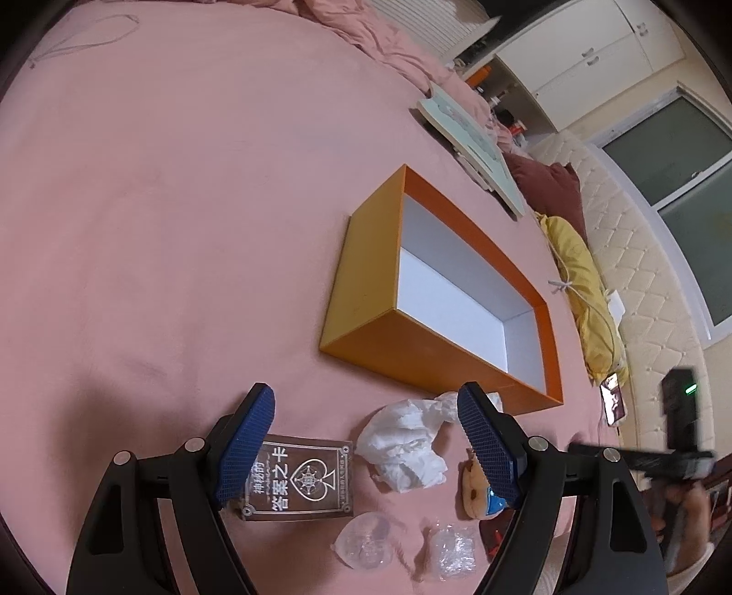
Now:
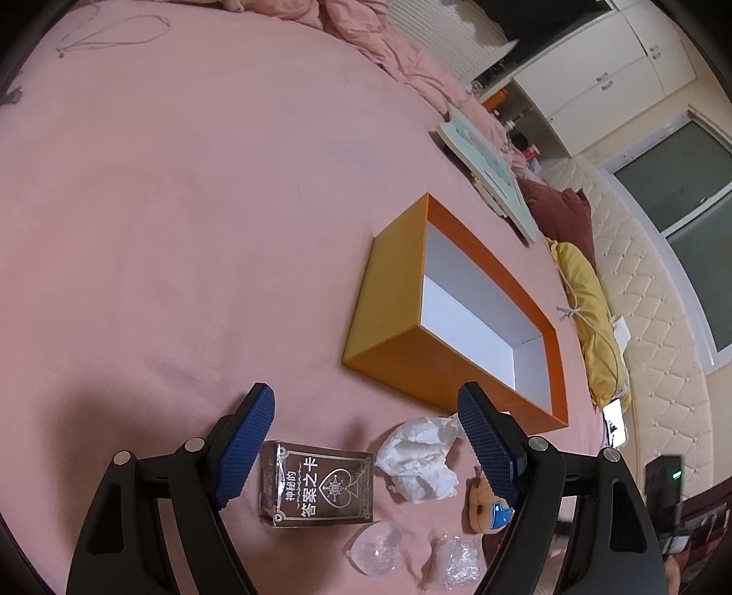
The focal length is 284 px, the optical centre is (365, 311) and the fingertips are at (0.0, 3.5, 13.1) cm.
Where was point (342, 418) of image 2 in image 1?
[319, 405]
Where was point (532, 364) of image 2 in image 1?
[524, 340]
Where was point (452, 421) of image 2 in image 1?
[437, 404]
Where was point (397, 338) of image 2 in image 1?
[373, 323]
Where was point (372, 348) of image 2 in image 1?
[348, 333]
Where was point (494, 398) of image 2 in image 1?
[484, 381]
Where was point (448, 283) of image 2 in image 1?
[431, 257]
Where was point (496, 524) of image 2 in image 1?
[492, 510]
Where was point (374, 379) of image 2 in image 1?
[351, 363]
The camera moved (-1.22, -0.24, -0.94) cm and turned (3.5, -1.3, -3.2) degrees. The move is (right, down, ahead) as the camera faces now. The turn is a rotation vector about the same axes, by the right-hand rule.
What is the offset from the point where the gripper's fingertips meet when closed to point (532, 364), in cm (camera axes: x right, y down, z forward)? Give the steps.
In image 1: (524, 340)
Lens distortion: too large to triangulate
Estimated depth ≈ 29.2 cm
Right of the camera ≈ 20.0 cm
Down from the camera ≈ 6.3 cm
From the fingertips = (right, down, depth) - fingertips = (20.0, 6.3, 29.2) - (0.0, 3.5, 13.1) = (20.0, 2.8, 16.1) cm
Between the fingers? no
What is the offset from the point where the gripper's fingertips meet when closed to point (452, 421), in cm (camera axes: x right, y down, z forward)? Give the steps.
In image 1: (437, 404)
Lens distortion: too large to triangulate
Estimated depth ≈ 15.7 cm
Right of the camera ≈ 5.3 cm
Down from the camera ≈ 6.7 cm
From the fingertips = (right, down, depth) - fingertips = (5.3, 6.7, 15.7) - (0.0, 3.5, 13.1) = (5.3, 3.2, 2.6) cm
Between the fingers? no
